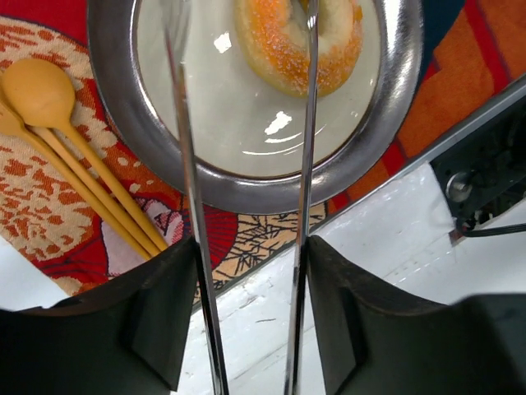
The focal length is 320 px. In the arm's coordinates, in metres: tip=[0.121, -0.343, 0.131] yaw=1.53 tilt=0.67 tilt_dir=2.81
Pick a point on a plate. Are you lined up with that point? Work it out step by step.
Plate: pixel (246, 185)
Where the gripper would land if lowered vertically: (230, 195)
Offset right in the picture ≈ 0.013 m
Offset up in the picture ≈ 0.007 m
Picture right, in the arm's axes = (cos(yaw), sin(yaw)) = (cos(1.53), sin(1.53)) = (0.041, 0.999)
Picture up, in the arm's axes = (-sin(yaw), cos(yaw)) = (-0.999, 0.041)
Move = offset right · picture right + offset up · picture up = 0.013 · (0.041, 0.999) + 0.007 · (-0.999, 0.041) = (-0.006, 0.013) m
Goal = tip + move = (0.121, -0.343) + (-0.006, 0.013) = (0.115, -0.330) m
Distance to move = √((-0.006)² + 0.013²) = 0.014 m
Lined up (within 0.02 m)? 0.014 < 0.02, so yes
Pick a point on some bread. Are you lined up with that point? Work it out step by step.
Bread: pixel (300, 41)
Where the gripper would land if lowered vertically: (230, 195)
Offset right in the picture ≈ 0.046 m
Offset up in the picture ≈ 0.100 m
Picture right, in the arm's axes = (cos(yaw), sin(yaw)) = (cos(1.53), sin(1.53)) = (0.041, 0.999)
Picture up, in the arm's axes = (-sin(yaw), cos(yaw)) = (-0.999, 0.041)
Move = offset right · picture right + offset up · picture up = 0.046 · (0.041, 0.999) + 0.100 · (-0.999, 0.041) = (-0.098, 0.050) m
Goal = tip + move = (0.121, -0.343) + (-0.098, 0.050) = (0.023, -0.293) m
Distance to move = √((-0.098)² + 0.050²) = 0.110 m
Lined up (within 0.02 m)? 0.110 ≥ 0.02, so no
